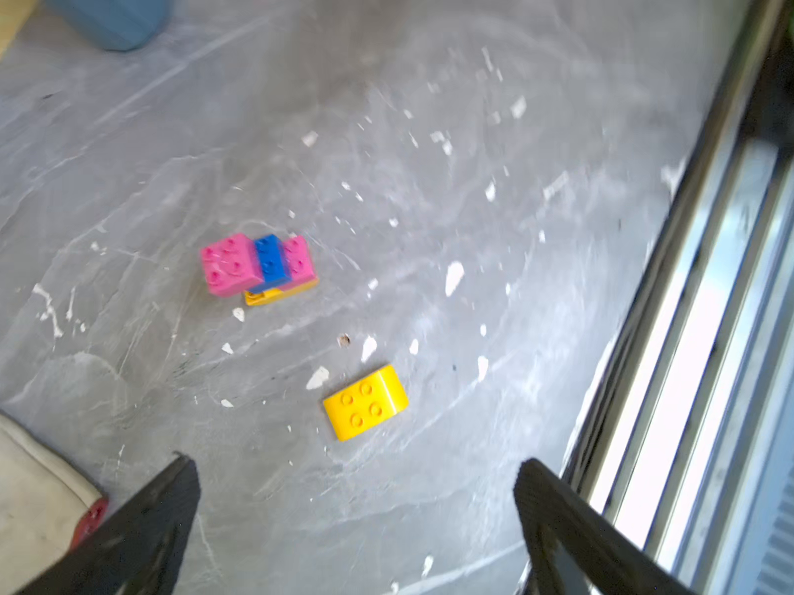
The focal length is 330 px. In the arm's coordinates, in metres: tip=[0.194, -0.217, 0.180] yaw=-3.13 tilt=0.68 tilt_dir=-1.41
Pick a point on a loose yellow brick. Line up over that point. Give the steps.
Loose yellow brick: pixel (366, 402)
Spot straight below the gripper: (377, 405)
Offset right in the picture ≈ -0.008 m
Offset up in the picture ≈ 0.002 m
Picture right, in the arm's axes = (cos(yaw), sin(yaw)) = (cos(-3.13), sin(-3.13)) = (-1.000, -0.012)
Picture up, in the arm's axes = (-sin(yaw), cos(yaw)) = (0.012, -1.000)
Move = offset right × picture right + offset up × picture up = -0.008 × (-1.000, -0.012) + 0.002 × (0.012, -1.000) = (0.008, -0.002) m
New position = tip + move = (0.194, -0.217) + (0.008, -0.002) = (0.202, -0.219) m
Length of the move = √(0.008² + (-0.002)²) = 0.008 m
Lined up before the move (within 0.02 m)? 0.008 < 0.02, so yes
